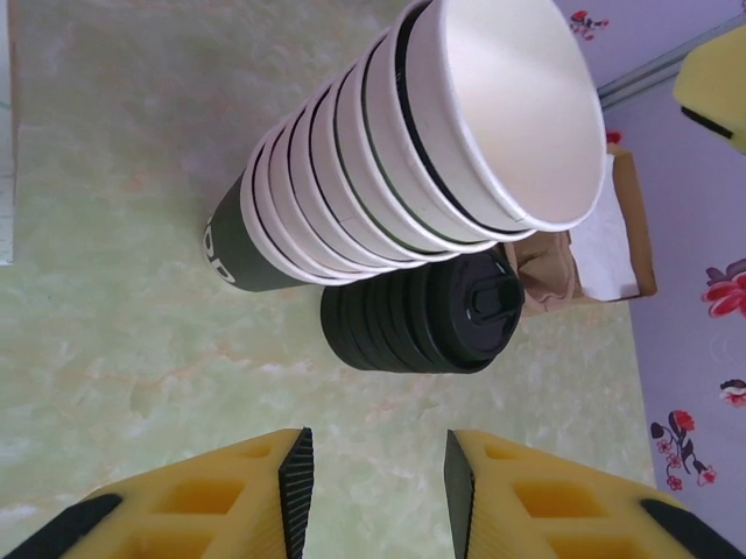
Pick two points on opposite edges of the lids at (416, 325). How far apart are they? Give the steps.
Real size ≈ 14.2 cm
Edge pixels: (330, 346), (522, 301)
Size in the image = √((522 − 330)² + (346 − 301)²) = 197 px
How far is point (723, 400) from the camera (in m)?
0.635
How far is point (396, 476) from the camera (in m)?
0.367
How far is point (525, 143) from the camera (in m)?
0.176
